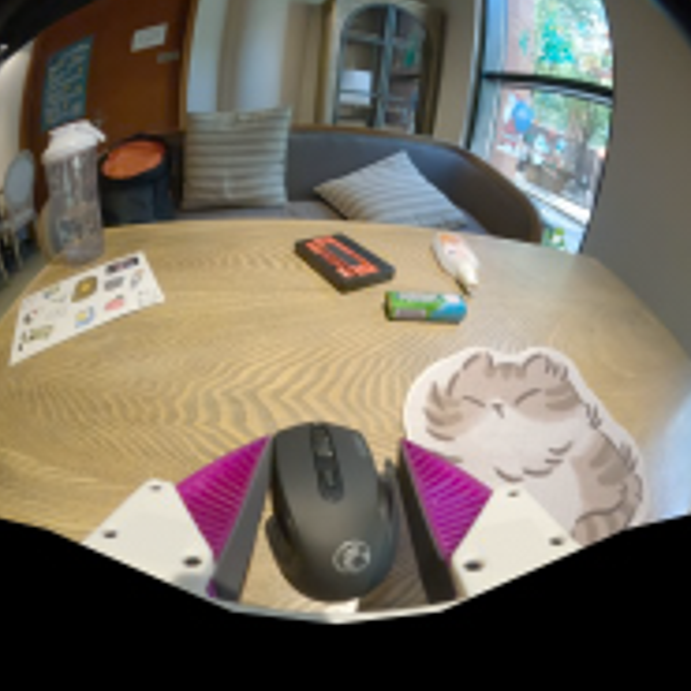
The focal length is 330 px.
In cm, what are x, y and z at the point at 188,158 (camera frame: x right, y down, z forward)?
(-61.6, -72.8, 102.2)

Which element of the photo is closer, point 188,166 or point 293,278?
point 293,278

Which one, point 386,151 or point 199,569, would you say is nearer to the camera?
point 199,569

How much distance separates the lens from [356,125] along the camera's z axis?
1926 millimetres

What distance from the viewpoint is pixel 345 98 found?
174.5cm

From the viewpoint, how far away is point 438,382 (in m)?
0.28

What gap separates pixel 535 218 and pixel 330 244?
1.00 meters

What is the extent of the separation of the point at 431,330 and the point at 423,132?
2.29 m

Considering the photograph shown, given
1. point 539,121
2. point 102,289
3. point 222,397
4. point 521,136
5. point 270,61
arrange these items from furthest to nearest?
point 270,61
point 521,136
point 539,121
point 102,289
point 222,397

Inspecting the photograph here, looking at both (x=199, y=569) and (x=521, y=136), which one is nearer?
(x=199, y=569)

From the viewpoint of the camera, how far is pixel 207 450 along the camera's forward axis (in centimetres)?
20.5

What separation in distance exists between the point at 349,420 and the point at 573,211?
1.59 metres

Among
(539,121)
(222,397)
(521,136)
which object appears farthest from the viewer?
(521,136)

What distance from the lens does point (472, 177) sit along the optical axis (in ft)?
4.05

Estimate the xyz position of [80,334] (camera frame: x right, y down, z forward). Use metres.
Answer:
(-0.286, -0.007, 0.265)

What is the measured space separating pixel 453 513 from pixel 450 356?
0.742 ft

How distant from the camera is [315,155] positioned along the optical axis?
117.5cm

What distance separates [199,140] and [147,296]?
1035 millimetres

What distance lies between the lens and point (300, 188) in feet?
4.08

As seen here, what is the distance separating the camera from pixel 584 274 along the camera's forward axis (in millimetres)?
555

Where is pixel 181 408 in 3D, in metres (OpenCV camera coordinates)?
(-0.126, 0.050, 0.227)

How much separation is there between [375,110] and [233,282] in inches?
82.43

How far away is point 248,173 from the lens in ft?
3.59
